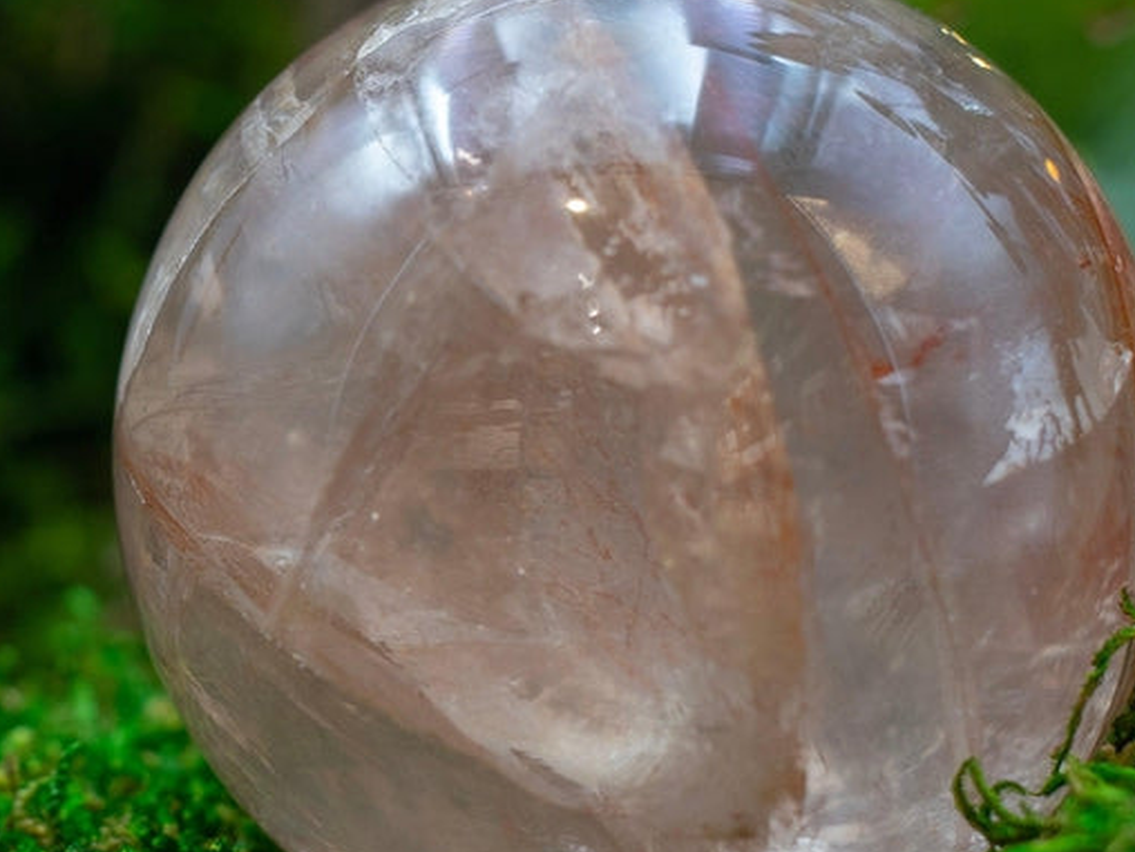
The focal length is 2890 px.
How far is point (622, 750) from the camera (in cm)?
16.1
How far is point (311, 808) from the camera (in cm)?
17.1
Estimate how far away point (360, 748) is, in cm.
16.6
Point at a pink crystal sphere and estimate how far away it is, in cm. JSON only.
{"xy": [635, 448], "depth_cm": 15.9}
